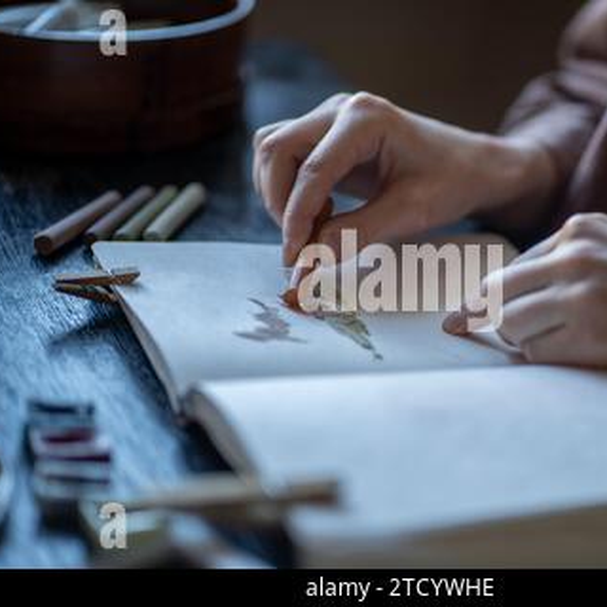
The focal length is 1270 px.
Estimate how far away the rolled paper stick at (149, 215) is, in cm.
82.6
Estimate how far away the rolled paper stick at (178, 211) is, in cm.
84.0
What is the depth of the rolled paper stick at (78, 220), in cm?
80.0
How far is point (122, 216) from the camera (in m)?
0.822
